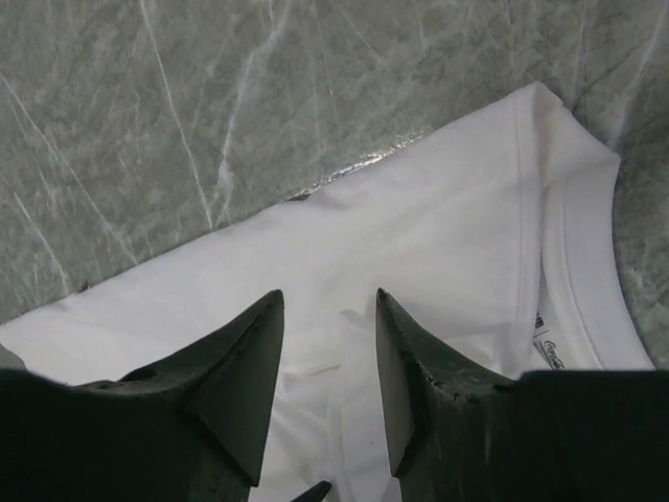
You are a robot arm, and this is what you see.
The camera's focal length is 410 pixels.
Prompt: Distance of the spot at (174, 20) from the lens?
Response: 259 millimeters

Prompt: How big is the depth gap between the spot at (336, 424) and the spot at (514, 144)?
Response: 111 millimeters

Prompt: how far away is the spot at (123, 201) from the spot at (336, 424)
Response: 246 millimeters

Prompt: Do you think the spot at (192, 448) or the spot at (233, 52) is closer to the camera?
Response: The spot at (192, 448)

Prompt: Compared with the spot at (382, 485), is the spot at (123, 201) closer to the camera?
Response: No

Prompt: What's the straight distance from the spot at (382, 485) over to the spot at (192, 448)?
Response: 257 millimeters

